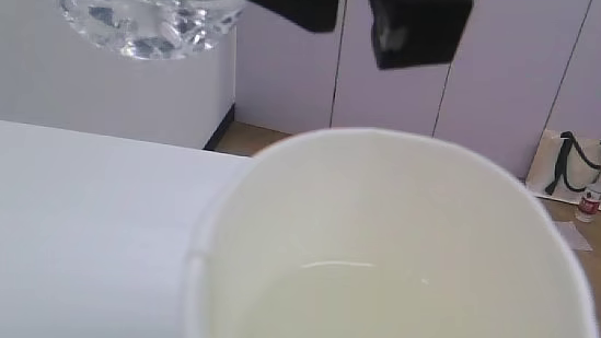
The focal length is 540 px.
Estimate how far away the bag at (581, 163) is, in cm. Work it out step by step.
Real size ≈ 24.4 cm
Opposite edges: (573, 203), (587, 139)
Apparent size = √((587 − 573)² + (203 − 139)²) = 66 px
Depth = focal length × real size ÷ apparent size = 540 × 24.4 ÷ 66 = 199.6 cm
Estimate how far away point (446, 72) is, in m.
1.922
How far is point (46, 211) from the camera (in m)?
0.381
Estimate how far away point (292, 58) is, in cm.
193.5
